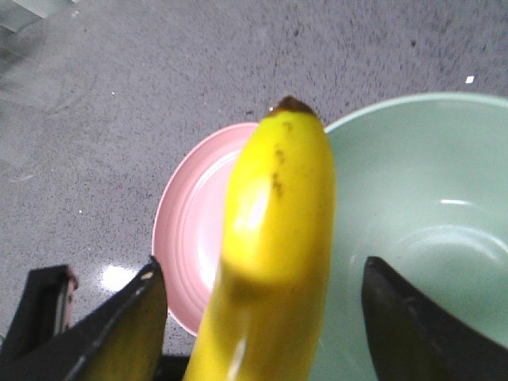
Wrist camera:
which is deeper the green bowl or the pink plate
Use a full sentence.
Checking the green bowl against the pink plate, the farther from the camera turns out to be the pink plate.

